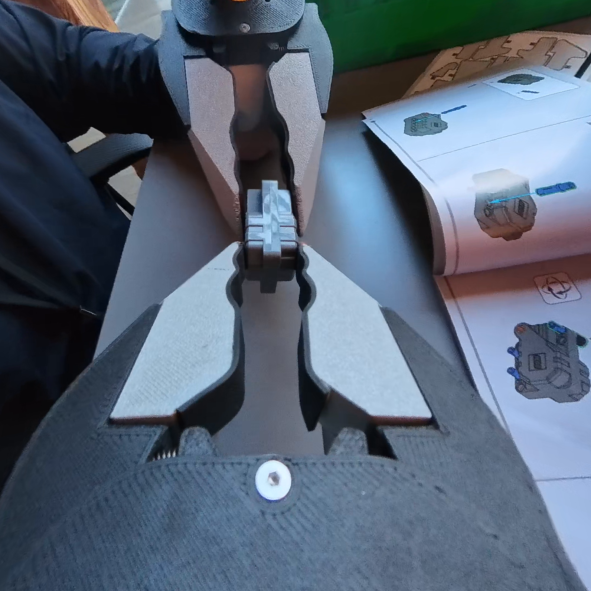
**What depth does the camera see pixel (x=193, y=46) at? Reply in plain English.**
The distance between the lens and pixel (x=193, y=46) is 15.0 centimetres.

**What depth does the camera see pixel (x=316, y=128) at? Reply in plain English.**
The distance between the lens and pixel (x=316, y=128) is 15.7 centimetres.

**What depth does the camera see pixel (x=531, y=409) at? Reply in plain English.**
The distance between the lens and pixel (x=531, y=409) is 15.3 centimetres.

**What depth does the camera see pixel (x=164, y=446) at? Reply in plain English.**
The distance between the lens and pixel (x=164, y=446) is 6.1 centimetres.

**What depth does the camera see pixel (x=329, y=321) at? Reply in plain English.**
The distance between the lens and pixel (x=329, y=321) is 9.1 centimetres.

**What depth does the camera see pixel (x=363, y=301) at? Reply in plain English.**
The distance between the lens and pixel (x=363, y=301) is 10.0 centimetres.

